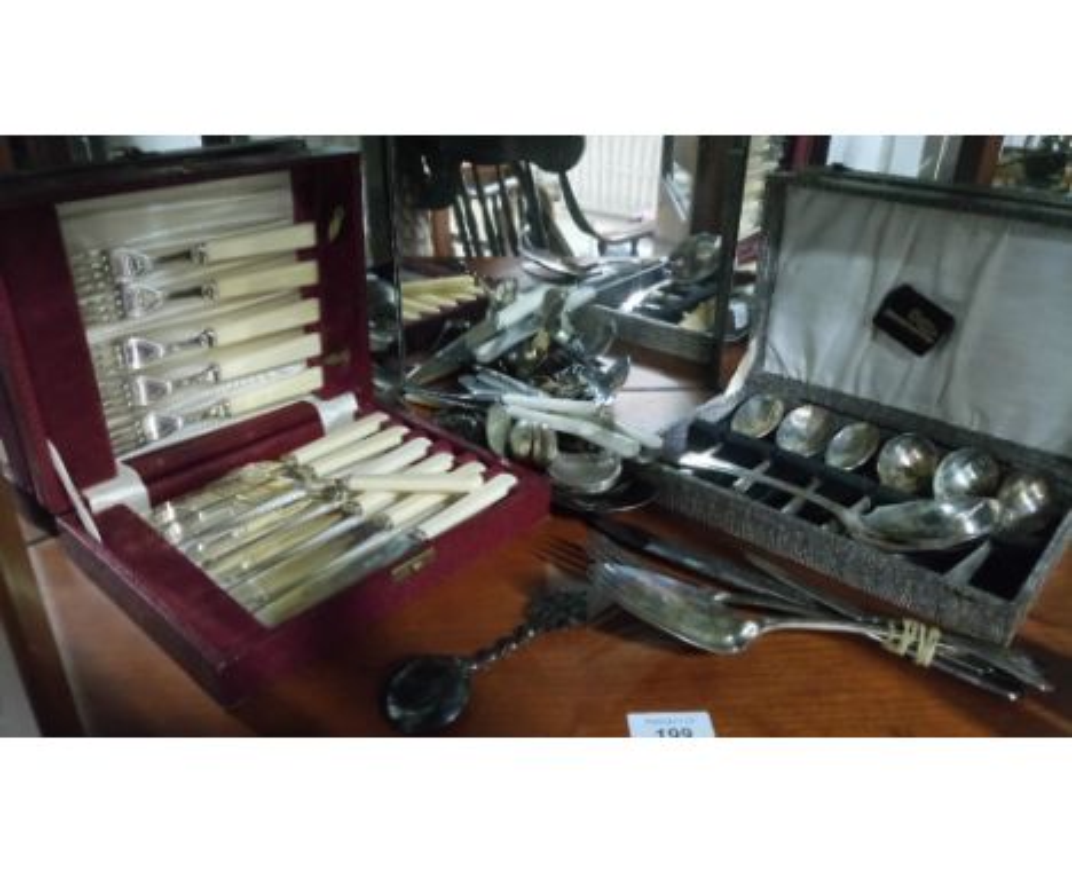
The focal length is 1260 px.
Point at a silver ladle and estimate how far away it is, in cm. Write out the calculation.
Pixel: (885, 518)
Endpoints: (679, 463), (988, 534)
Size in pixels = √((988 − 679)² + (534 − 463)²) = 317 px
Real size ≈ 18.9 cm
Depth = focal length × real size ÷ size in pixels = 1260 × 18.9 ÷ 317 = 75.1 cm
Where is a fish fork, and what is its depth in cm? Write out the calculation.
Pixel: (195, 253)
Endpoints: (72, 273), (314, 234)
Size in pixels = √((314 − 72)² + (273 − 234)²) = 245 px
Real size ≈ 15.1 cm
Depth = focal length × real size ÷ size in pixels = 1260 × 15.1 ÷ 245 = 77.7 cm
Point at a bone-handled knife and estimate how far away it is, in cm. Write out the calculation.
Pixel: (379, 553)
Endpoints: (257, 619), (516, 479)
Size in pixels = √((516 − 257)² + (619 − 479)²) = 294 px
Real size ≈ 17.1 cm
Depth = focal length × real size ÷ size in pixels = 1260 × 17.1 ÷ 294 = 73.3 cm
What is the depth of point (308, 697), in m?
0.680
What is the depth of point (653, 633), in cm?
72.6
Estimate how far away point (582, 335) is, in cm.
106.6
